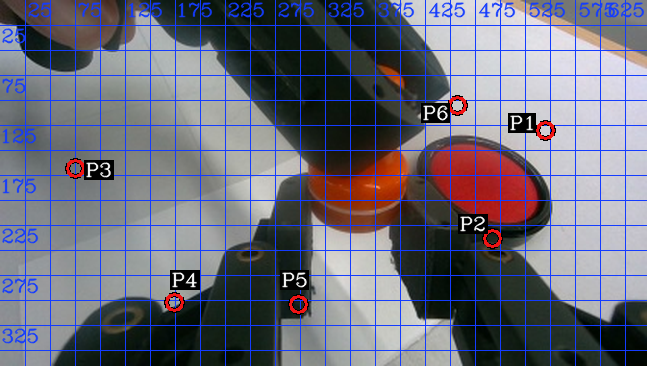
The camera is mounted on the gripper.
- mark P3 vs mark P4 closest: mark P4
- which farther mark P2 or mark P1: mark P1
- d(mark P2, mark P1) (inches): 4.8
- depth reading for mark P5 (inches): 2.9
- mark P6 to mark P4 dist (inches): 8.4
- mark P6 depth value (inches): 9.3
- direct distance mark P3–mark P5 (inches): 6.2
